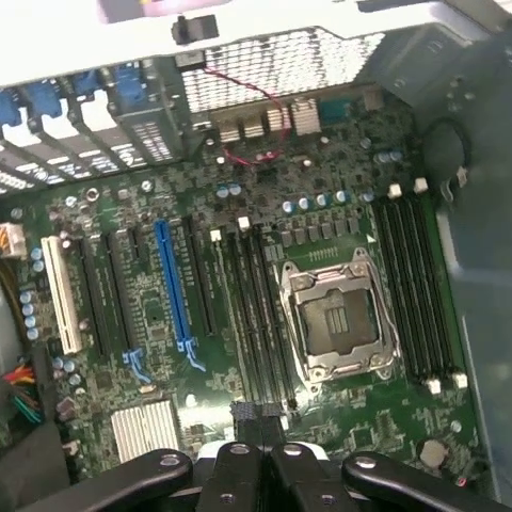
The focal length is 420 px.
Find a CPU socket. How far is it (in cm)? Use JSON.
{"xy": [341, 330], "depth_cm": 31.9}
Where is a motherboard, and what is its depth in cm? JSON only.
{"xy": [202, 285], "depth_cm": 31.5}
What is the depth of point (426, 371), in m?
0.32
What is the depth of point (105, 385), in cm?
31.6
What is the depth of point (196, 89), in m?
0.25
